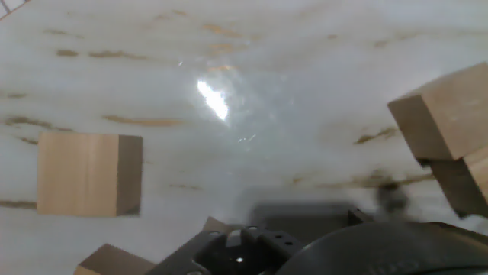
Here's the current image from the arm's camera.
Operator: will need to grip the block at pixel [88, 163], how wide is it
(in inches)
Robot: 3.1 inches.
